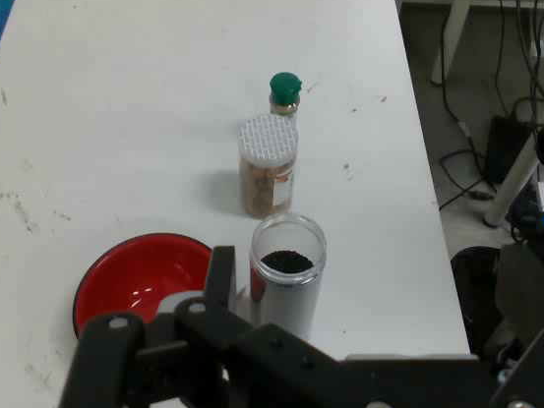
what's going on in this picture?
a black robot gripper is reaching over a white table with a red bowl, an open clear container of dark grains, and a couple of other seasoning-like containers.
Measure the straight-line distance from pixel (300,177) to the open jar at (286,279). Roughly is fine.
Straight line: 292 millimeters.
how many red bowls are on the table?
there's one red bowl.
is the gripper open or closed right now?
it looks at least partly open, with its black fingers around the lower part of the view.
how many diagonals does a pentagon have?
a pentagon has five diagonals.
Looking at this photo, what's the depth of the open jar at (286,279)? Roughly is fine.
I'd say 472 millimeters.
